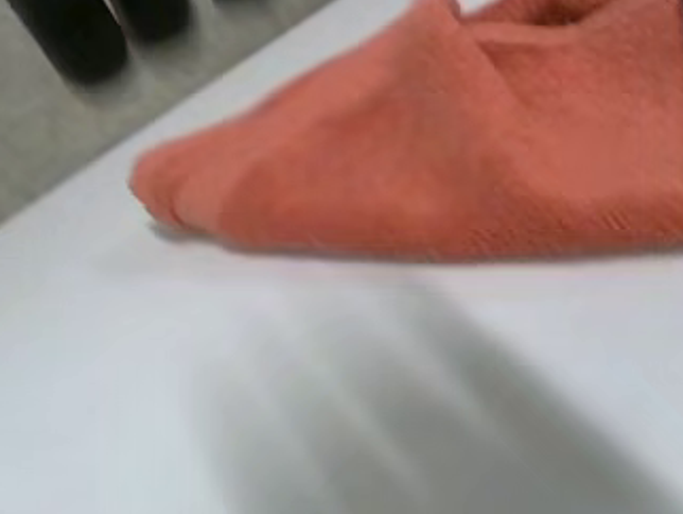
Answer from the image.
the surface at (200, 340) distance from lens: 35.3 centimeters
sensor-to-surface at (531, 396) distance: 23.9 centimeters
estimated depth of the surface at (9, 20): 59.1 centimeters
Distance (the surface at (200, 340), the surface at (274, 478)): 10.0 centimeters
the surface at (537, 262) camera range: 28.5 centimeters
